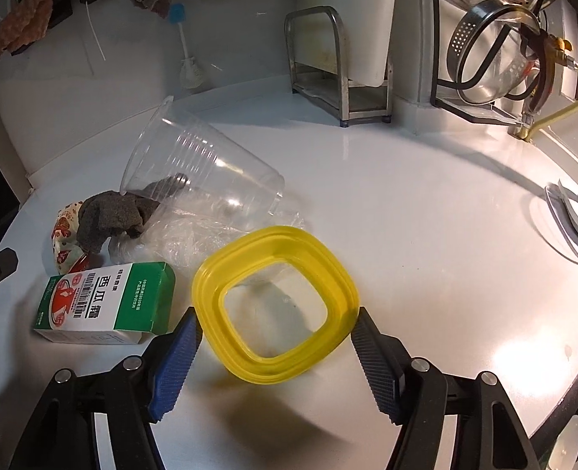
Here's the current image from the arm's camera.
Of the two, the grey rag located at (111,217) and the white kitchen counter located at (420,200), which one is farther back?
the white kitchen counter

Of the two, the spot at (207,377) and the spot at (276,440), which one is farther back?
the spot at (207,377)

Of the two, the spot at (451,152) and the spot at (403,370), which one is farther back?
the spot at (451,152)

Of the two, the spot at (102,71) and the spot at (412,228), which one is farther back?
the spot at (102,71)

